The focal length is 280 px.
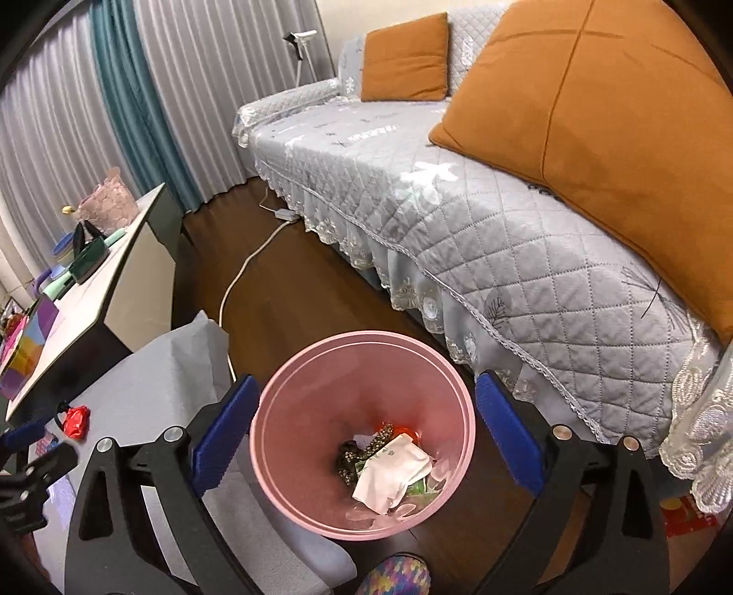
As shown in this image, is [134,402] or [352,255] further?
[352,255]

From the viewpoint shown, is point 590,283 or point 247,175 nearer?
point 590,283

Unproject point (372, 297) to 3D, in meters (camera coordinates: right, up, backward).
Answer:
(0.017, 0.010, -0.788)

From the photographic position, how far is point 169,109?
1243mm

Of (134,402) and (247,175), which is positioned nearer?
(134,402)

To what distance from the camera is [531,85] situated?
0.201 metres

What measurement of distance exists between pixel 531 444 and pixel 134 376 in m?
0.502

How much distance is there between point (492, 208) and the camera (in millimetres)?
257

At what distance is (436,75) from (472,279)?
920 mm

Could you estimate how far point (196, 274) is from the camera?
110.6 cm

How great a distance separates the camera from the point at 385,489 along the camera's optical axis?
0.375 metres

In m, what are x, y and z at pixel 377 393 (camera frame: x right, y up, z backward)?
(0.017, -0.146, -0.429)

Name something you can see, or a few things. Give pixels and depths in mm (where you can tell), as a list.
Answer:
- dark patterned wrapper (359, 455): 438 mm
- white wrapper (394, 472): 397 mm
- pink bin (367, 337): 354 mm
- grey quilted sofa (458, 220): 295 mm
- white cable (244, 265)
- red wrapper (76, 421)

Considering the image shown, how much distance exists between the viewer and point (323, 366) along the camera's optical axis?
369 mm

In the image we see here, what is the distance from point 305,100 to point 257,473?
5.868 feet

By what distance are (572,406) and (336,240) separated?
25.68 inches

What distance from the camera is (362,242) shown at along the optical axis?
22.98 inches

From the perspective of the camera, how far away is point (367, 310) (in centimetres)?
76.1
